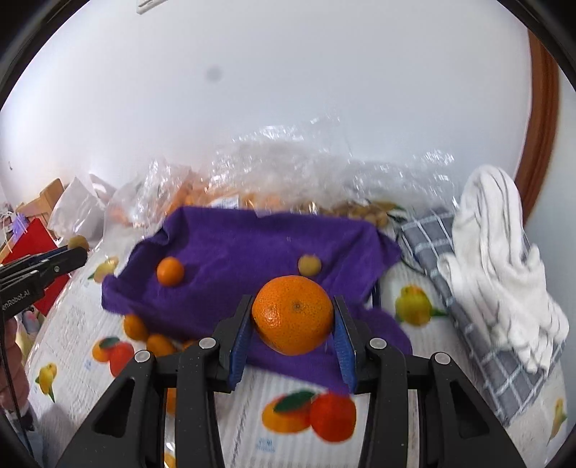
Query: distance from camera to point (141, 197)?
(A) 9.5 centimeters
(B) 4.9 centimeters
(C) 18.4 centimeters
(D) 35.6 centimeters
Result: D
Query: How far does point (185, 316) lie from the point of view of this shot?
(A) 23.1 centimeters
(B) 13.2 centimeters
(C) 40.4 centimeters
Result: A
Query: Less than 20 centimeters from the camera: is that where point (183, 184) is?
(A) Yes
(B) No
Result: B
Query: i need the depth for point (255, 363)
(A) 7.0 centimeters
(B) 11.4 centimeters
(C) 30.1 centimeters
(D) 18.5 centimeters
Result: D
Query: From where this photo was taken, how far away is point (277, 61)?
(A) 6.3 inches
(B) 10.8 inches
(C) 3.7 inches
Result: B
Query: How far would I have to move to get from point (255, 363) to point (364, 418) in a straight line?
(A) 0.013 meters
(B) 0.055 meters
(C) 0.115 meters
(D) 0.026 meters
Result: C
